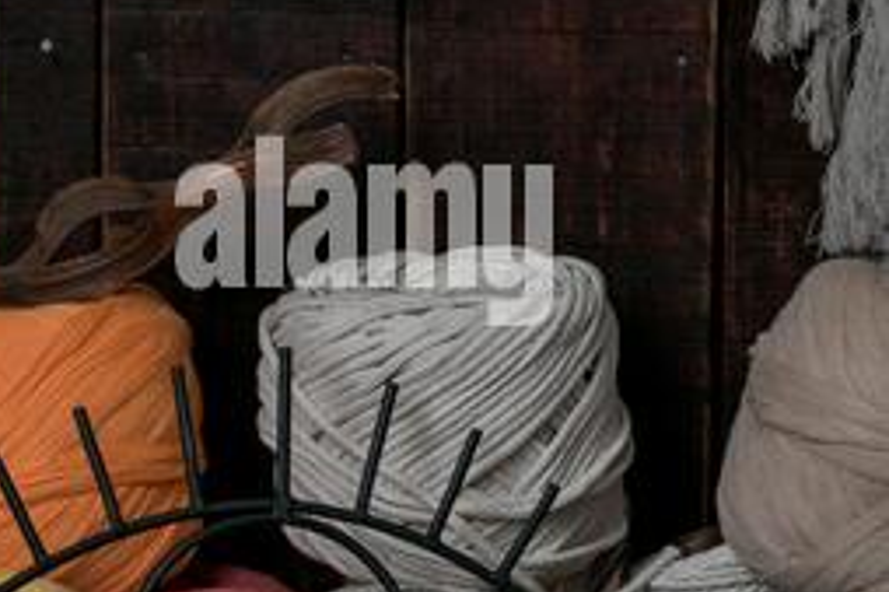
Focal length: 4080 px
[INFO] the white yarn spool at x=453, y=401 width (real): 18 cm.
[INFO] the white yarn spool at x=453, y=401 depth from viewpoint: 197 cm.
